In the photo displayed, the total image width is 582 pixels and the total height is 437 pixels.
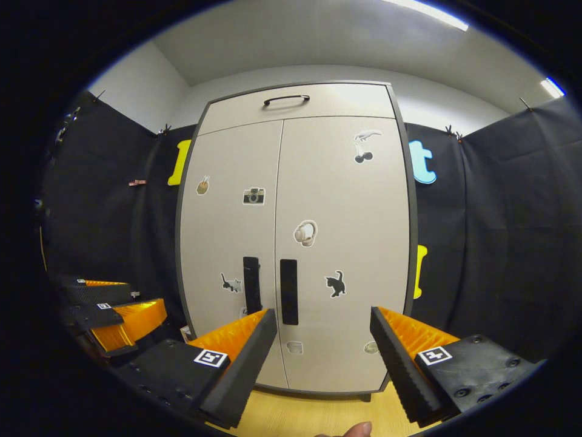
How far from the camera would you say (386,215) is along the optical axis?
298 mm

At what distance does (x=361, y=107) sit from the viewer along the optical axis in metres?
0.323

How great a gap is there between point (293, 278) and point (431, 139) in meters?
0.986

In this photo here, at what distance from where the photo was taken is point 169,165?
0.868 metres

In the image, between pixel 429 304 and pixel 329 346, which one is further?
pixel 429 304

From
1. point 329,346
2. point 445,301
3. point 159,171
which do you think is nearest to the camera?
point 329,346

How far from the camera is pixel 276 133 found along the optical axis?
1.205ft

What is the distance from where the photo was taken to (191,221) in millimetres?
418

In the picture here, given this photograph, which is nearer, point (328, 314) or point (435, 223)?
point (328, 314)

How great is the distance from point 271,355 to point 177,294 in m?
0.679

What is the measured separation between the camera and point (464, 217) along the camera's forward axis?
636mm

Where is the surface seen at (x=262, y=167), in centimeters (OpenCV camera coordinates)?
(-5.8, -11.4, 37.0)

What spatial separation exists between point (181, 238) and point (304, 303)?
1.081ft

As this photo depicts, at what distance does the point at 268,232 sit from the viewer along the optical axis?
1.173ft

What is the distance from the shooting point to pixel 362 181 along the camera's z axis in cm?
31.3

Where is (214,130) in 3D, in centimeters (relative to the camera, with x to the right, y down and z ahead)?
(-20.2, -24.8, 41.7)

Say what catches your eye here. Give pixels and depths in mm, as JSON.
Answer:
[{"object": "pale double-door shoe cabinet", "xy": [345, 243], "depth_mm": 315}, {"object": "curved dark handle", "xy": [286, 98], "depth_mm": 371}]

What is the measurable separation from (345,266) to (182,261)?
380 millimetres
